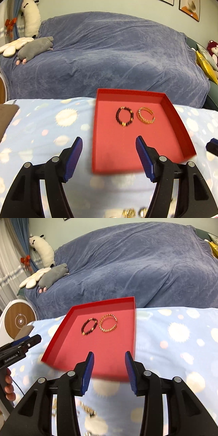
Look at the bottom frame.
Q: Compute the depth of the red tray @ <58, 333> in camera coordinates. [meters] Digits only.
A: 0.310
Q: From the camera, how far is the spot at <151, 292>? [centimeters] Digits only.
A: 64.7
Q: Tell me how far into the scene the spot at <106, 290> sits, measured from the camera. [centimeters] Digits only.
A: 74.4
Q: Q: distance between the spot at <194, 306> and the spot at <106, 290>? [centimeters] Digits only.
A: 69.4
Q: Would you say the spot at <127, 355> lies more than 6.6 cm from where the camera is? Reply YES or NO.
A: YES
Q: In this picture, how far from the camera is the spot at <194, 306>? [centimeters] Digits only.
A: 56.8
